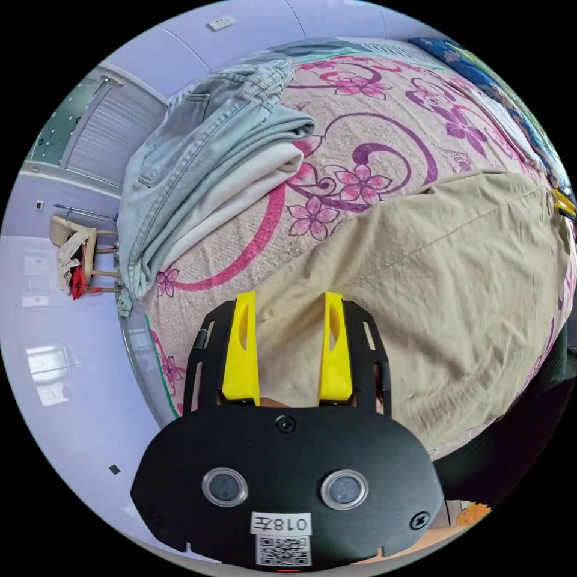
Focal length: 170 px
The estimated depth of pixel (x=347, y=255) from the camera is 28.4 cm.
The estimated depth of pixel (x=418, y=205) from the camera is 25.7 cm.
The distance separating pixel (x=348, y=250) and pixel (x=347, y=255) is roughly 1.0 cm.
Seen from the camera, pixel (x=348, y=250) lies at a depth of 28.6 cm.
